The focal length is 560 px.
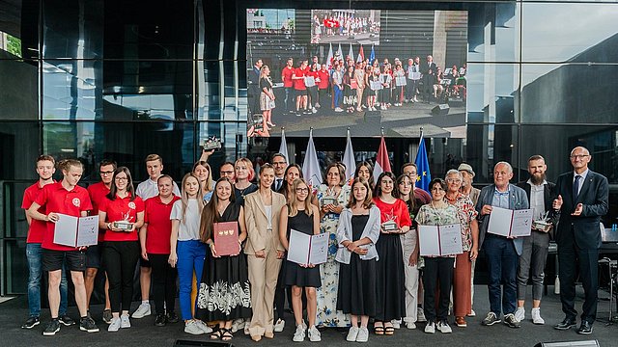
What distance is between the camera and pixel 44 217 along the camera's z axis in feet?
18.5

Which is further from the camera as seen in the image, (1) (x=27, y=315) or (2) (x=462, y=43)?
(2) (x=462, y=43)

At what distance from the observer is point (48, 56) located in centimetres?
955

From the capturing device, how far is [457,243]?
224 inches

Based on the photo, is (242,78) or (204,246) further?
(242,78)

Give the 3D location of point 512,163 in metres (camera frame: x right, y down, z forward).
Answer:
(3.50, -0.17, 9.59)

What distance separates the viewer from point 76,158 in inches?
373

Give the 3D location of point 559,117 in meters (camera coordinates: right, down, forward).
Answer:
(4.30, -0.97, 9.55)

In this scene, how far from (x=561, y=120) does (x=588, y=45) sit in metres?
1.40

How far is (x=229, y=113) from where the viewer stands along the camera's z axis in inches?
376

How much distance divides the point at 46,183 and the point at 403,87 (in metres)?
5.82

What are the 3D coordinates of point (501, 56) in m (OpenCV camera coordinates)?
(3.33, -2.03, 9.63)

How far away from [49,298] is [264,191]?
2526mm

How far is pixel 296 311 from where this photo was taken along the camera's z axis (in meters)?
5.55

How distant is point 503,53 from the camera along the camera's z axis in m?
9.63

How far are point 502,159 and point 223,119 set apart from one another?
4858 millimetres

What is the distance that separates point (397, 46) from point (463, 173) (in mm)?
3504

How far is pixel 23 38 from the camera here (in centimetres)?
952

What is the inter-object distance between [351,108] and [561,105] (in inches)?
143

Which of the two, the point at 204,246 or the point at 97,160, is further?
the point at 97,160

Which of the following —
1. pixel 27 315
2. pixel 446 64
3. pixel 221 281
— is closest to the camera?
pixel 221 281

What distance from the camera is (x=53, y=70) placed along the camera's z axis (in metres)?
9.55

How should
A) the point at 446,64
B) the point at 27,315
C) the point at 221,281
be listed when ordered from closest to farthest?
the point at 221,281, the point at 27,315, the point at 446,64
